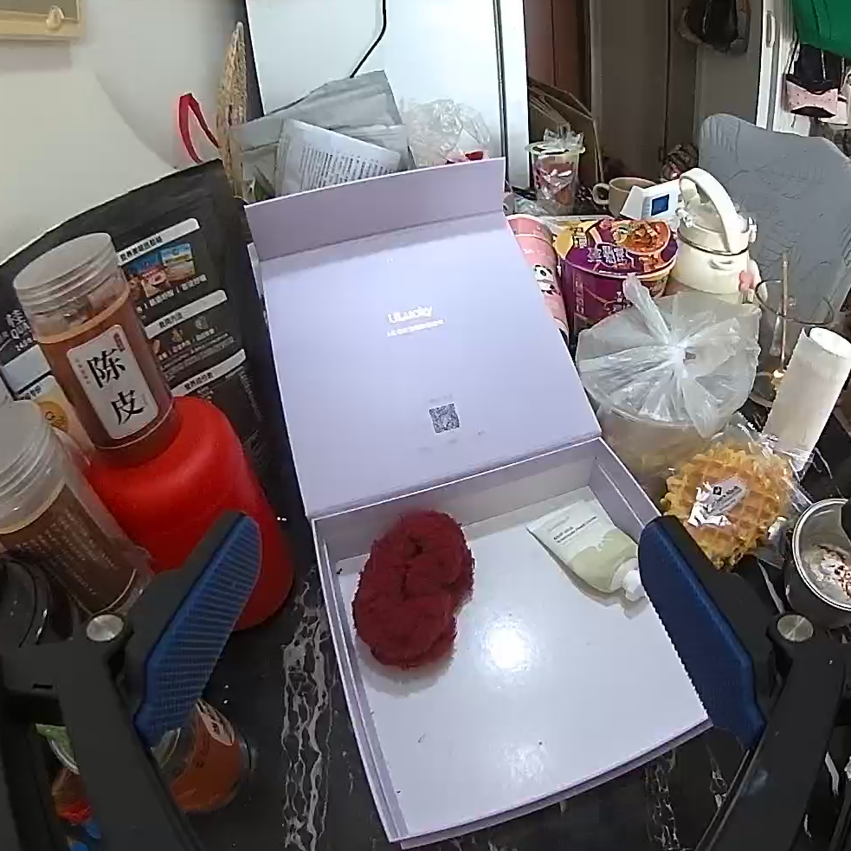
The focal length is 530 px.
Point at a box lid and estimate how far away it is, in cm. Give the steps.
Pixel: (420, 352)
Endpoints: (275, 363), (541, 296)
Size in pixels = √((541 - 275)² + (363 - 296)²) = 274 px
Actual size ≈ 21.9 cm
Depth = focal length · actual size / size in pixels = 530 · 21.9 / 274 = 42.4 cm
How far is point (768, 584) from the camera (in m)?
0.321
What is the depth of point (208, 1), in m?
0.745
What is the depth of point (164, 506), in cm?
25.2
